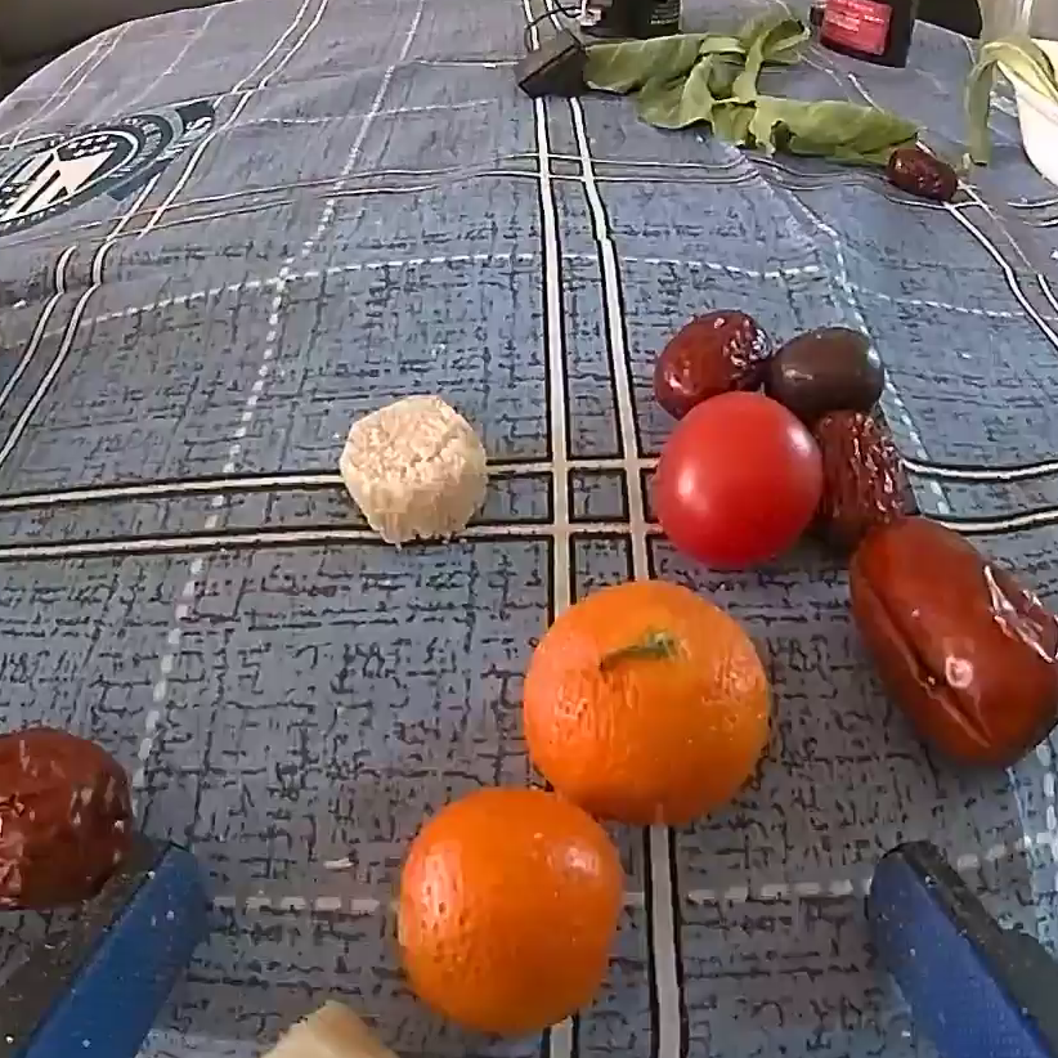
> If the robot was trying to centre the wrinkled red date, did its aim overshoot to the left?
No
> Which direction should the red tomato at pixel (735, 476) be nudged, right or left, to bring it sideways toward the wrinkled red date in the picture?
Left
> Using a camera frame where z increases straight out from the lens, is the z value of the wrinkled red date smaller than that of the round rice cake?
Yes
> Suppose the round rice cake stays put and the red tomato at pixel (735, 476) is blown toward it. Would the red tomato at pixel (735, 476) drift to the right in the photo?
No
